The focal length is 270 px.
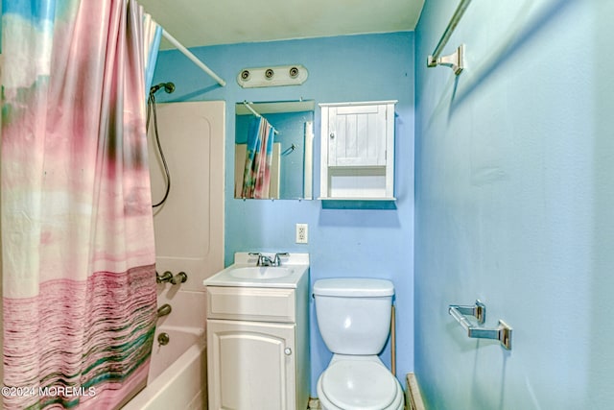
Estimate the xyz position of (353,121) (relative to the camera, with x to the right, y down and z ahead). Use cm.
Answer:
(28, -50, 165)

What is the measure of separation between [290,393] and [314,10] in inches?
80.1

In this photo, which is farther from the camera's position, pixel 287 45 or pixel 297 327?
pixel 287 45

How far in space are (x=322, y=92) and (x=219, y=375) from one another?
1.75 metres

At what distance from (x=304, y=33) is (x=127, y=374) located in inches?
77.9

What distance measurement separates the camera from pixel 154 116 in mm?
1932

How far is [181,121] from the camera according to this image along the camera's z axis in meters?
1.94

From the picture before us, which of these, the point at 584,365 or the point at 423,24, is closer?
the point at 584,365

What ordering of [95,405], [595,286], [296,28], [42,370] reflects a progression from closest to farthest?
[595,286] → [42,370] → [95,405] → [296,28]

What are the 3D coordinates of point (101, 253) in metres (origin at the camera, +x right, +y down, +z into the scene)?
(-0.70, 0.16, 0.93)

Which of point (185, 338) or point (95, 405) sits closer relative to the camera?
point (95, 405)

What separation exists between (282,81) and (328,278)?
4.39 feet

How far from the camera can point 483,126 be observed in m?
0.77

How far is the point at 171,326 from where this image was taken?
6.32 ft

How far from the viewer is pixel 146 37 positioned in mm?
1174

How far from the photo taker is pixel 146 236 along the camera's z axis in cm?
107

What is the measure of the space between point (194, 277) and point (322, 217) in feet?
3.26

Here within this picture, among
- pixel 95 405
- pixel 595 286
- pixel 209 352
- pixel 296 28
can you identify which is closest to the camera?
pixel 595 286

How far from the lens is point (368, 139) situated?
1.65m

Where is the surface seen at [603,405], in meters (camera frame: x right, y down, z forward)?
(0.42, 0.28, 0.39)

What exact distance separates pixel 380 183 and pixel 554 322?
1314 millimetres

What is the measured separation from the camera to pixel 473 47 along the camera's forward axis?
819 mm

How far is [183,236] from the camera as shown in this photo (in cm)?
193
